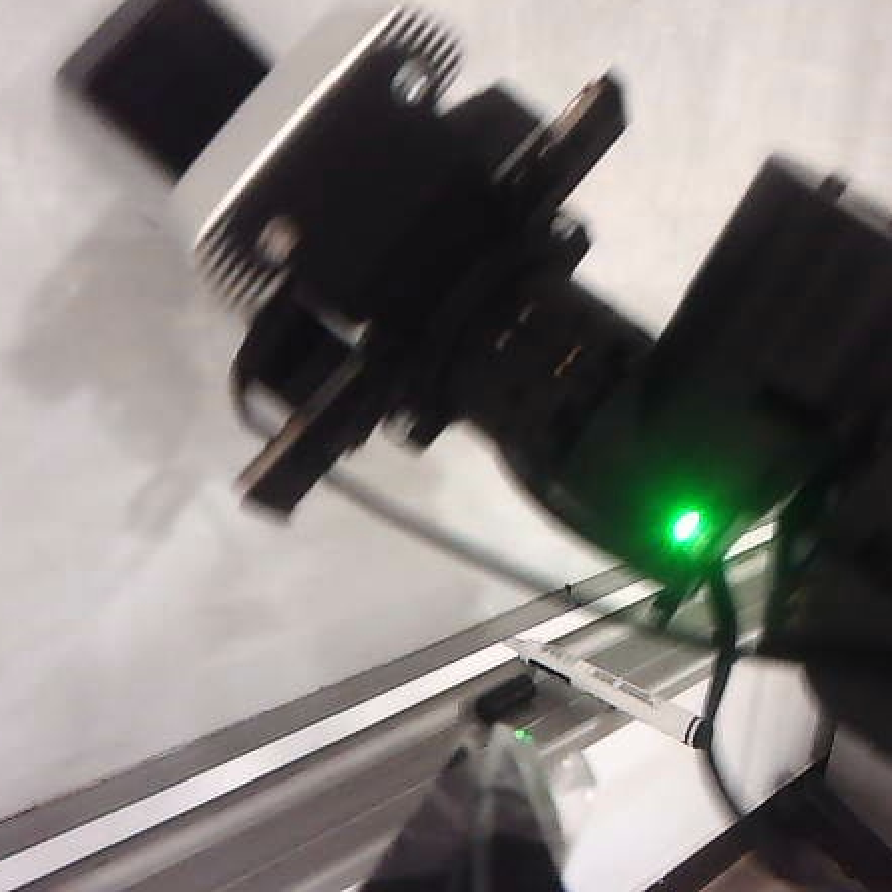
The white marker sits 0.39 m from the gripper's fingertips.
